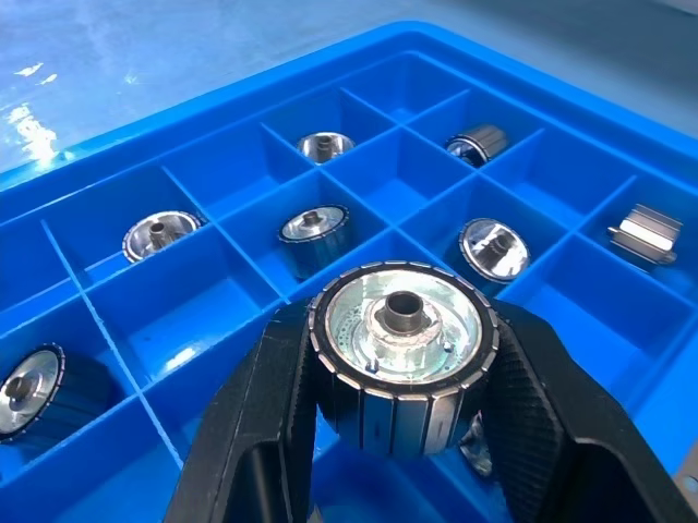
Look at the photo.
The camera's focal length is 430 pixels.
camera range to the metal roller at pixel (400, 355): 2.9 inches
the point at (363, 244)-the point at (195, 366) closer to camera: the point at (195, 366)
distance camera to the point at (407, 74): 9.7 inches
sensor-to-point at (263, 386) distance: 2.6 inches
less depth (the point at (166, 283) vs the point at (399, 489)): the point at (399, 489)
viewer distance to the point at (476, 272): 6.8 inches
